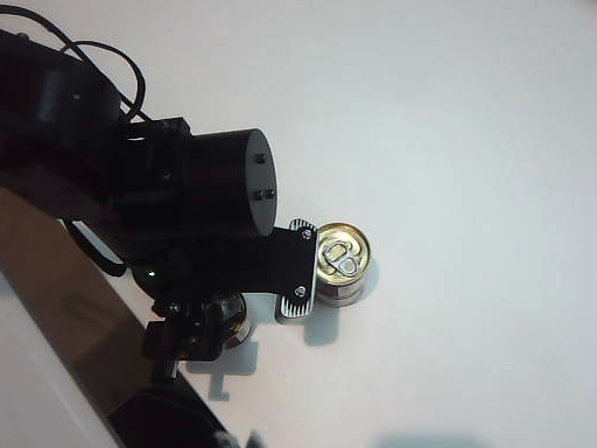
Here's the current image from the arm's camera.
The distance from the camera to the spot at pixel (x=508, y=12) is 59.8 cm.
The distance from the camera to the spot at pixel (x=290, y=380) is 46.3 cm.
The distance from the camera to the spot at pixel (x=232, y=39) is 61.2 cm.
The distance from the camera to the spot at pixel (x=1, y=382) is 48.1 cm.
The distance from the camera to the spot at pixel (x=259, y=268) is 35.7 cm.
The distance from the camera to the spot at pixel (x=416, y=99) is 56.4 cm.
